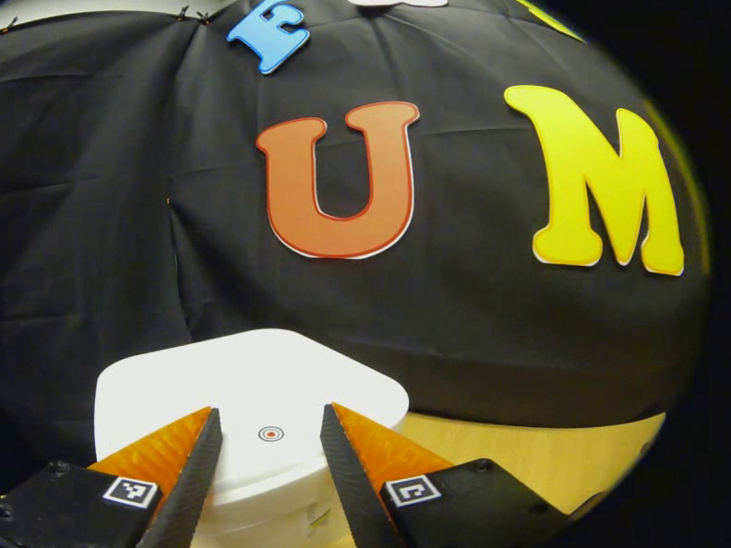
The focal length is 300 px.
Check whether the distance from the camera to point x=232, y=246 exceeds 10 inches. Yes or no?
Yes
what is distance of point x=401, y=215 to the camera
It's about 17.0 inches away.
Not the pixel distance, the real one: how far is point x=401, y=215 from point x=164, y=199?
Just about 21.5 inches.
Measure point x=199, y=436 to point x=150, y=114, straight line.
Approximately 31.8 inches.
